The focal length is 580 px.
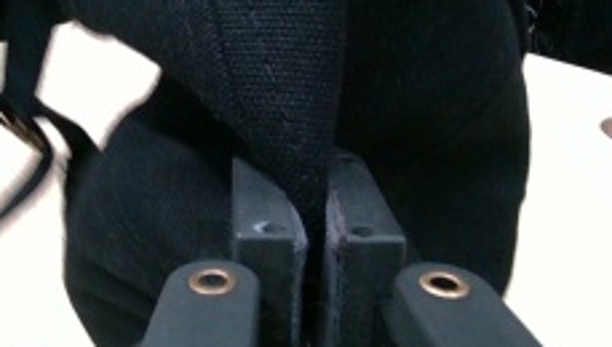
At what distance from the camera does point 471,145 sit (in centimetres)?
13.4

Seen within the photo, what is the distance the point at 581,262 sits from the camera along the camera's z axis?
33.2 cm

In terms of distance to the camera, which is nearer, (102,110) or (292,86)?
(292,86)

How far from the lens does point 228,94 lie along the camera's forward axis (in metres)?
0.089

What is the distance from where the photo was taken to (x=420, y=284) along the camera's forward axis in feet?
0.238

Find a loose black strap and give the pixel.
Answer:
(25, 68)

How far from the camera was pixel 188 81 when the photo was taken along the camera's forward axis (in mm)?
93

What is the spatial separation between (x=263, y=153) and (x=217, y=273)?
2.5cm

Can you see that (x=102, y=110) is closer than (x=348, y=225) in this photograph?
No

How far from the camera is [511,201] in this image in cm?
15.4

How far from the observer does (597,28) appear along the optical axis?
1778mm

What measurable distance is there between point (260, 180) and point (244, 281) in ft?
0.082

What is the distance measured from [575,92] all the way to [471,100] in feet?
1.407

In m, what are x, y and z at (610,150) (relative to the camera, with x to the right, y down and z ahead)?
(0.209, -0.016, 0.429)

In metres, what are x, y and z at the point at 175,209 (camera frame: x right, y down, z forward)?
(-0.026, 0.007, 0.114)

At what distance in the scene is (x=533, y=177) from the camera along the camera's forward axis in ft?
1.311

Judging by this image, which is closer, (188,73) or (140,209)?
(188,73)

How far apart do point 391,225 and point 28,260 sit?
30.2cm
